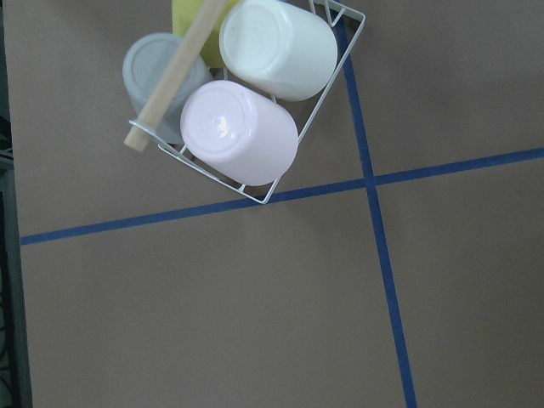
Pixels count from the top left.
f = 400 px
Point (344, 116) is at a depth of 418mm.
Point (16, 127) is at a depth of 471mm.
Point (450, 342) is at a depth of 381mm.
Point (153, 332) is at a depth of 422mm.
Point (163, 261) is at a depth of 429mm.
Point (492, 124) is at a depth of 397mm.
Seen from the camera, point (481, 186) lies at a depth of 392mm.
